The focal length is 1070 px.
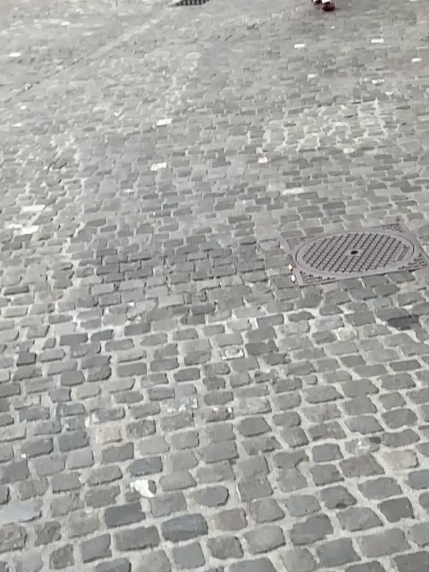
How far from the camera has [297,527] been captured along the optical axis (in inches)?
105

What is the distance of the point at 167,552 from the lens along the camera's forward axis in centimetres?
264

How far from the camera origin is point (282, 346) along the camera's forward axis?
3.65 m

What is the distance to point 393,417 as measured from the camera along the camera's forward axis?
3118mm

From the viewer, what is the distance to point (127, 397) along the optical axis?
11.3ft

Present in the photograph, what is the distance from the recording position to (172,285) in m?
4.28

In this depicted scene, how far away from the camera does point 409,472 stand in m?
2.84

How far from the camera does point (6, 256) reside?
4807mm
